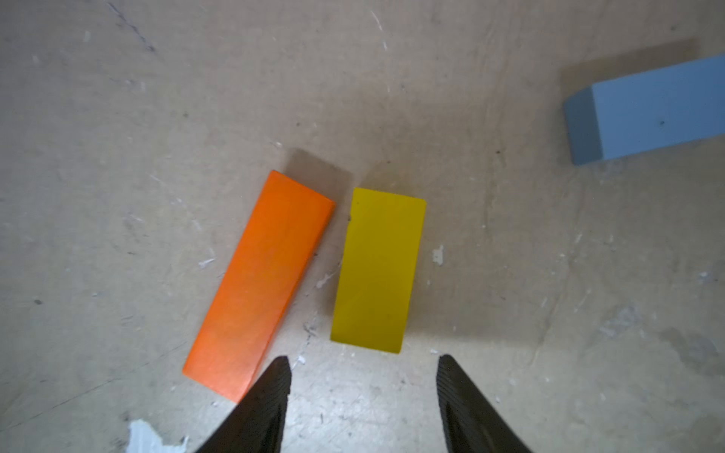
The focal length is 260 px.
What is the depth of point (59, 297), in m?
0.122
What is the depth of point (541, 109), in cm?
11.5
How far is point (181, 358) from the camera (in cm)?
12.2
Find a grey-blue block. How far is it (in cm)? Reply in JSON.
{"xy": [651, 113], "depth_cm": 10.0}
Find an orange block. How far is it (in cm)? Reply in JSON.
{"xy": [258, 282], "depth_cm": 10.6}
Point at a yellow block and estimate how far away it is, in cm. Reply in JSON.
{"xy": [378, 270], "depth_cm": 10.4}
